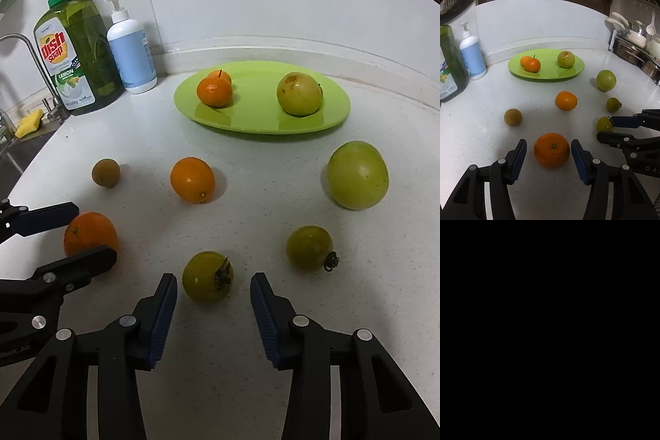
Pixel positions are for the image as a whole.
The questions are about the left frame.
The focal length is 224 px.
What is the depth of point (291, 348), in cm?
6.5
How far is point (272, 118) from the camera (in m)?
0.22
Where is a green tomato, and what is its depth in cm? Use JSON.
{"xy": [208, 276], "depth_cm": 11.1}
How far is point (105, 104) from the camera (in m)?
0.31
